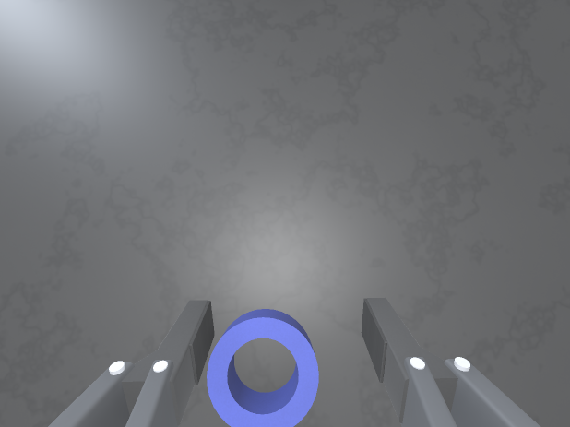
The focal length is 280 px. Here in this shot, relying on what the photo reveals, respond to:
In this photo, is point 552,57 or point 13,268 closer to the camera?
point 13,268

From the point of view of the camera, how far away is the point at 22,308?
144mm

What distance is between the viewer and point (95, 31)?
0.544ft

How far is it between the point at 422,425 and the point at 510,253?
0.117 m

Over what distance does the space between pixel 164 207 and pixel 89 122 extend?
0.221ft

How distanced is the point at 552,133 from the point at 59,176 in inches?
11.07

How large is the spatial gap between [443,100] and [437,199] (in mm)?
59

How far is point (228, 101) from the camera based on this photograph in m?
0.161

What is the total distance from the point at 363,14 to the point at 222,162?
0.412ft

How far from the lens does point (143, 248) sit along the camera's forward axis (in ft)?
0.490

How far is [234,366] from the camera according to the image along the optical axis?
0.467 ft

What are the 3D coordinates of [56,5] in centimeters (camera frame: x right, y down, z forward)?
(-13.9, -12.7, 16.8)

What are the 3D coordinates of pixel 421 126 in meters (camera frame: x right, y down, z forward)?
(0.079, -0.050, 0.162)

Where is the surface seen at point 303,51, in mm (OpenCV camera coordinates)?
(11, -97, 167)

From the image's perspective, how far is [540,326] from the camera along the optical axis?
14.8 centimetres

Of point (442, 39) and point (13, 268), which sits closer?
point (13, 268)

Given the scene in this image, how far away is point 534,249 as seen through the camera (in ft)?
0.503

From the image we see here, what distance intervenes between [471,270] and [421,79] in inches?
4.43

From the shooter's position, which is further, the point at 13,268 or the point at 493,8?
the point at 493,8

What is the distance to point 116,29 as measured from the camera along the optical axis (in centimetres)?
16.6

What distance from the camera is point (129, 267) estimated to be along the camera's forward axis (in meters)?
0.148
